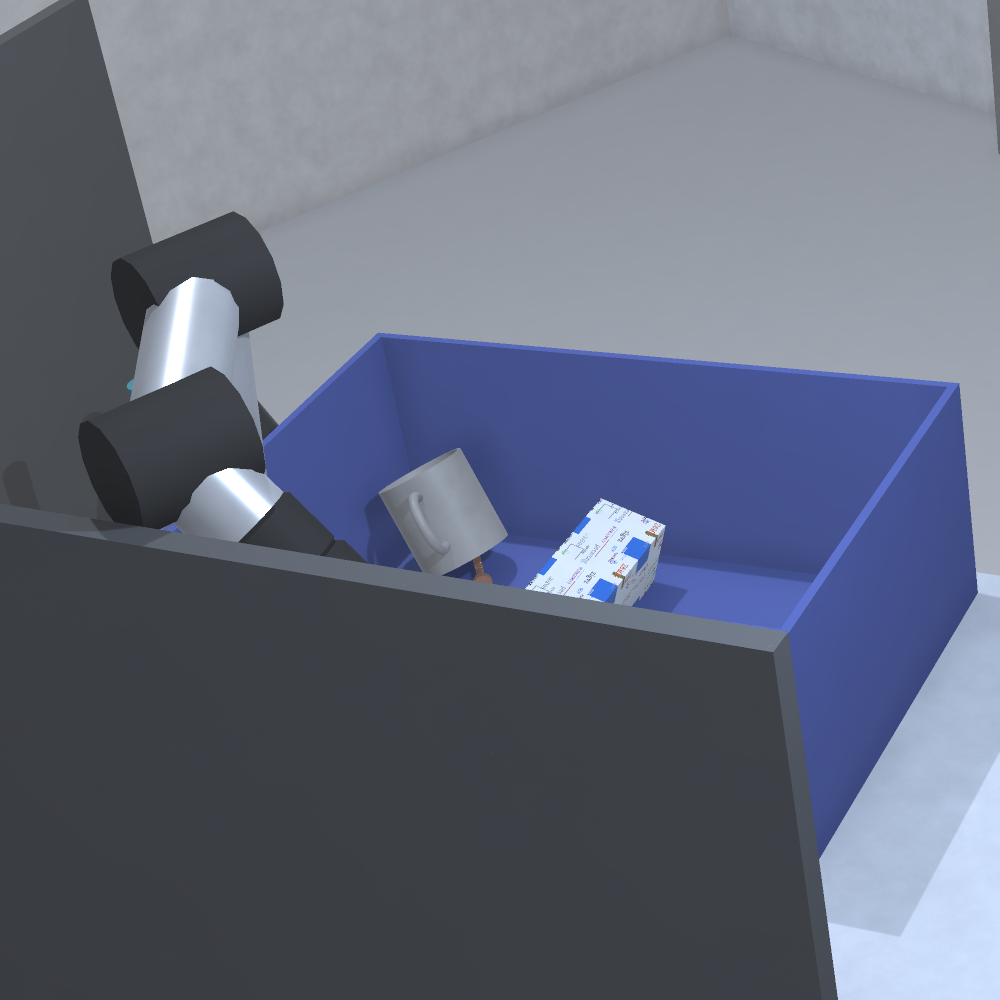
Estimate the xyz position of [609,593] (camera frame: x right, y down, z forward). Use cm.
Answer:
(9.9, 8.5, 224.6)

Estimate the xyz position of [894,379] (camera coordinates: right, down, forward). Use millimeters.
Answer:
(349, -107, 2188)

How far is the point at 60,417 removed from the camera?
2540mm

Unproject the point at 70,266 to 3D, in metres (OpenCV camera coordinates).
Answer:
(-0.438, -0.238, 2.525)

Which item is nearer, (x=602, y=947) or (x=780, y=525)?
(x=602, y=947)

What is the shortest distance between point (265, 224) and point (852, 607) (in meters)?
3.509

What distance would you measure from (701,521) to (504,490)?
215 mm

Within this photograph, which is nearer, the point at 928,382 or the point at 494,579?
the point at 928,382

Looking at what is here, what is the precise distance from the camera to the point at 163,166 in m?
5.155

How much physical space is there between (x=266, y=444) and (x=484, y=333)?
2458 mm

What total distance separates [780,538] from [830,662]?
15.25 inches

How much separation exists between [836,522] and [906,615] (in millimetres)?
207

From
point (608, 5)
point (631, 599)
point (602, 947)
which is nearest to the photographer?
point (602, 947)

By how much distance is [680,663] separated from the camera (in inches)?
54.30

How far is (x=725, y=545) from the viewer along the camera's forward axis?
2.373 meters

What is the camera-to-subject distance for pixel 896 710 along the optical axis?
2.110 m

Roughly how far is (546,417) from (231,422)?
2.719 ft

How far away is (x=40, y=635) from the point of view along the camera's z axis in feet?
5.451

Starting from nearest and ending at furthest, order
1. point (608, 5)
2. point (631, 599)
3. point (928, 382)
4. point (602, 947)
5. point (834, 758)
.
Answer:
point (602, 947) < point (834, 758) < point (928, 382) < point (631, 599) < point (608, 5)

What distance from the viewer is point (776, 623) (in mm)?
2279

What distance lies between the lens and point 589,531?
2.311 metres

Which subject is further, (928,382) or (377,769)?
(928,382)

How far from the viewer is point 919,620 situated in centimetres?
213.7
